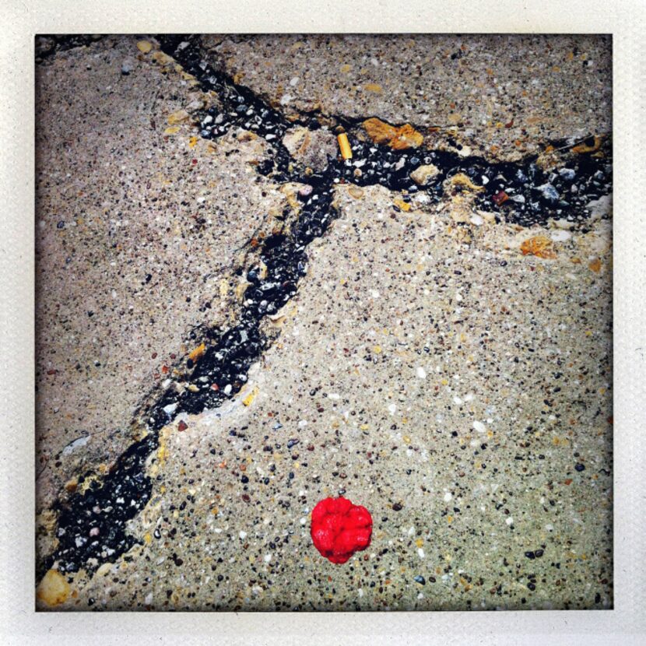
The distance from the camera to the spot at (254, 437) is 457 millimetres.
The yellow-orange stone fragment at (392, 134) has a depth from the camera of 462 millimetres.
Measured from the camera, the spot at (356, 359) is 457 millimetres away.
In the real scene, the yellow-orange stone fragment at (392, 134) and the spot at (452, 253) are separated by 96 millimetres, point to point.
